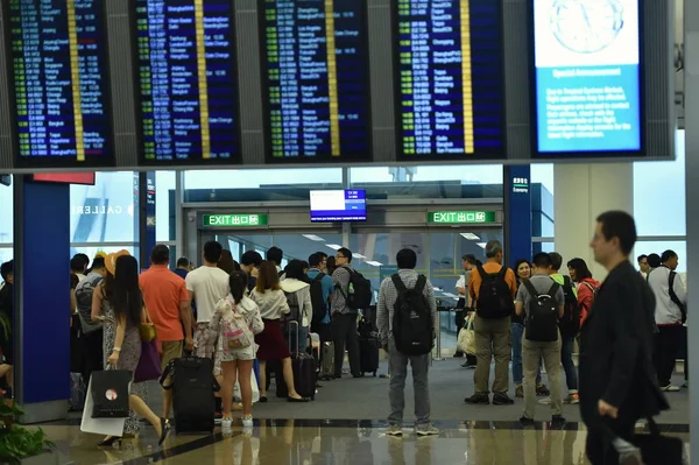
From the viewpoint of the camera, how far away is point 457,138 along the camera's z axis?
760cm

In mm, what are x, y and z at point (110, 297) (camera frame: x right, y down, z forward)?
(-1895, 516, 9750)

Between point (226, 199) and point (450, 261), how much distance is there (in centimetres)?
477

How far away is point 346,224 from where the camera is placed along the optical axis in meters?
24.9

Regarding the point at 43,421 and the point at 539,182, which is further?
the point at 539,182

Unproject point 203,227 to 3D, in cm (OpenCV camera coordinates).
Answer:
(-302, -10, 2541)

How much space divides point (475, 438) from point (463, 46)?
3.74m

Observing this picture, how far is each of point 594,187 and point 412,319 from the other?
1029cm

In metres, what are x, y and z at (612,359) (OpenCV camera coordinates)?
(1.12, 0.54, 5.23)

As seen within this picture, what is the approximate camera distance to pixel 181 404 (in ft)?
33.8

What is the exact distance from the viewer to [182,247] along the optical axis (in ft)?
83.6

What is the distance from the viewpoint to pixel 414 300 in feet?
33.4

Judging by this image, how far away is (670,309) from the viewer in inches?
554

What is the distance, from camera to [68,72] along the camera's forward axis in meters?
7.94

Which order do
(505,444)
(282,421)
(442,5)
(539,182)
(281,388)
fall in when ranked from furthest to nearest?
(539,182)
(281,388)
(282,421)
(505,444)
(442,5)

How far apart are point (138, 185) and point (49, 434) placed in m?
11.9

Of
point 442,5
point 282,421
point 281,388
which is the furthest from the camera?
point 281,388

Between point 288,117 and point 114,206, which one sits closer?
point 288,117

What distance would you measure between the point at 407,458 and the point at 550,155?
278 cm

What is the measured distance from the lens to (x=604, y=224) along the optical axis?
17.7 feet

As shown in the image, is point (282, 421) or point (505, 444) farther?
point (282, 421)

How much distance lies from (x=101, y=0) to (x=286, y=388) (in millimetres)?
6726

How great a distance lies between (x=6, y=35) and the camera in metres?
8.03
